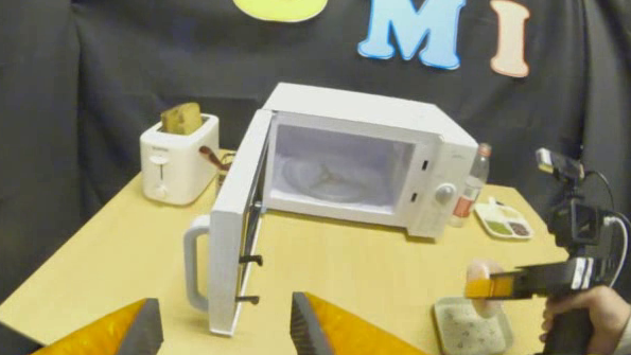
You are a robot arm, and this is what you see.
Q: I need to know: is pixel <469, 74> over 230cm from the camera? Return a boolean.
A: False
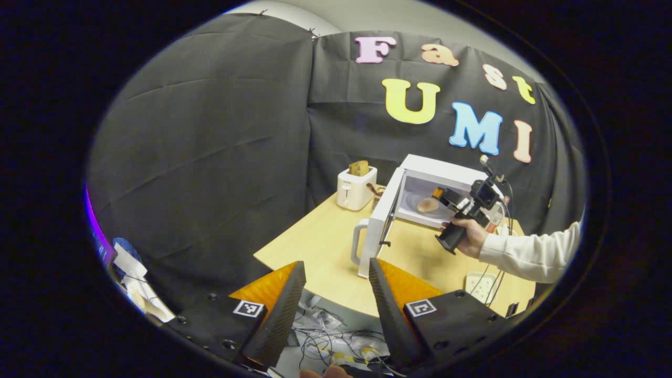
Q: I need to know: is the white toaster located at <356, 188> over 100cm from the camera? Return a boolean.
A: False
